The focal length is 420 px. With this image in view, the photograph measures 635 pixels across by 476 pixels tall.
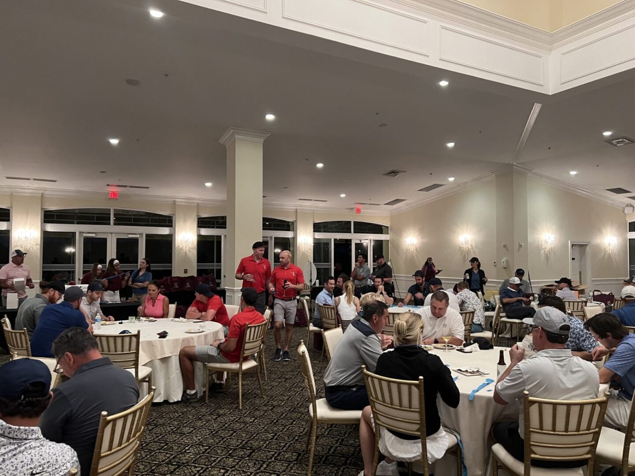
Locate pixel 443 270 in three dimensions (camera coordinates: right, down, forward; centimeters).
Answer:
(406, 104, 1372)

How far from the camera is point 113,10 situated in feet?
13.1

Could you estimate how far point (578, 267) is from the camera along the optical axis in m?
13.2

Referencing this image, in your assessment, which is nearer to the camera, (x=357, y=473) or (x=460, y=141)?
(x=357, y=473)

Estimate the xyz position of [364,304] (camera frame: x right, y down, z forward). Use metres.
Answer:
(0.37, 0.52, 3.34)

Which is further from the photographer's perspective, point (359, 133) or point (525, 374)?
point (359, 133)

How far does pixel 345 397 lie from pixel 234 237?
185 inches

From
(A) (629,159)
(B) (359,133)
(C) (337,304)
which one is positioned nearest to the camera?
(C) (337,304)

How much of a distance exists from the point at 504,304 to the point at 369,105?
170 inches

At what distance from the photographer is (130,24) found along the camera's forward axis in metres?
4.23

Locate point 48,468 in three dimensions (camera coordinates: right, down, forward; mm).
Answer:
(-961, 824, 1516)

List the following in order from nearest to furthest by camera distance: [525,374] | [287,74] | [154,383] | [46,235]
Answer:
[525,374] < [154,383] < [287,74] < [46,235]

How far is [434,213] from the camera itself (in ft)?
47.4

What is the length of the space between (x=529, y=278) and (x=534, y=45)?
672 cm

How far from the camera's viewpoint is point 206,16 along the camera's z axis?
3.89 metres

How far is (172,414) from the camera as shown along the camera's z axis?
4156mm

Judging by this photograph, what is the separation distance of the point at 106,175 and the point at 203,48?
7626 millimetres

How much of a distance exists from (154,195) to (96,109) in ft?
24.1

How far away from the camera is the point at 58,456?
155 cm

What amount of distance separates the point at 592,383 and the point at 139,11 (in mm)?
4644

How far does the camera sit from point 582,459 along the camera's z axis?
7.24ft

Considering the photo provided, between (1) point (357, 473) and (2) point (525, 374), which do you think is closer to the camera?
(2) point (525, 374)

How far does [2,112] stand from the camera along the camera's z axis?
6547mm
